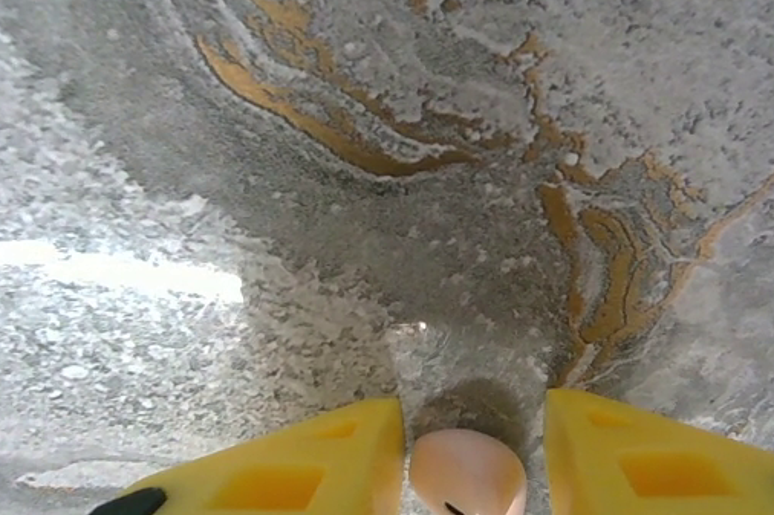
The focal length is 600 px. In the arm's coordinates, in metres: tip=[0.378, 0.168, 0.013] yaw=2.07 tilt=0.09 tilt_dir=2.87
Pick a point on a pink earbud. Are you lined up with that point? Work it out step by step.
Pink earbud: pixel (467, 485)
Going straight down, the gripper lands at: (472, 420)
Gap right in the image ≈ -0.001 m
Gap up in the image ≈ -0.003 m
Image right, in the arm's axes = (cos(yaw), sin(yaw)) = (cos(2.07), sin(2.07)) = (-0.479, 0.878)
Image up, in the arm's axes = (-sin(yaw), cos(yaw)) = (-0.878, -0.479)
Move = gap right · image right + gap up · image up = -0.001 · (-0.479, 0.878) + (-0.003) · (-0.878, -0.479) = (0.003, 0.001) m
Target = tip + move = (0.378, 0.168) + (0.003, 0.001) = (0.381, 0.169) m
Distance to move = √(0.003² + 0.001²) = 0.003 m
Lined up (within 0.02 m)? 0.003 < 0.02, so yes
